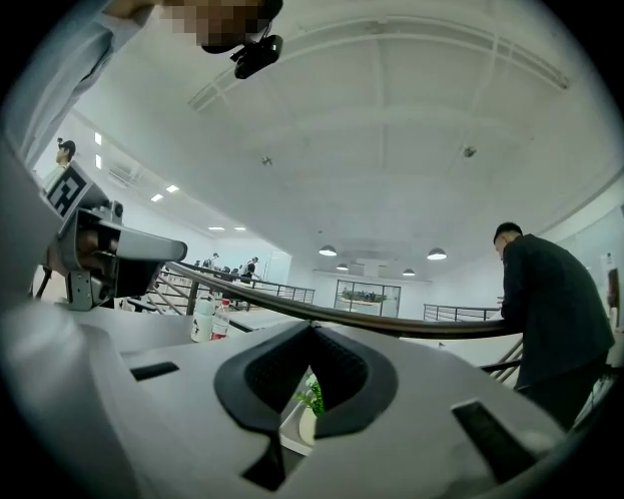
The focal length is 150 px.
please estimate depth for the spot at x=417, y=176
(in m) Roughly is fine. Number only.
2.60
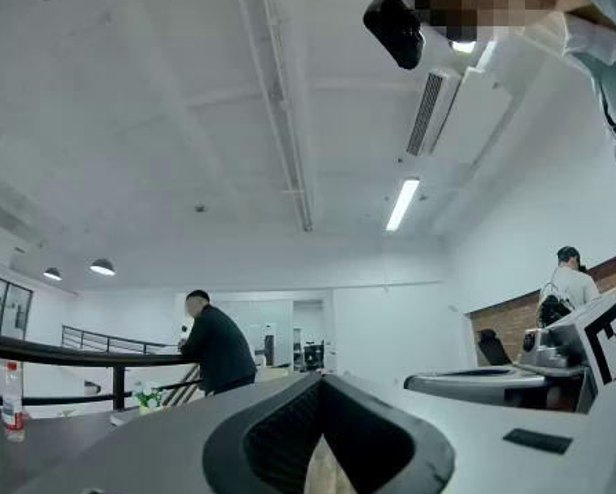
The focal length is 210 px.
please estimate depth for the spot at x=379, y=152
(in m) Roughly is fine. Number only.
2.63
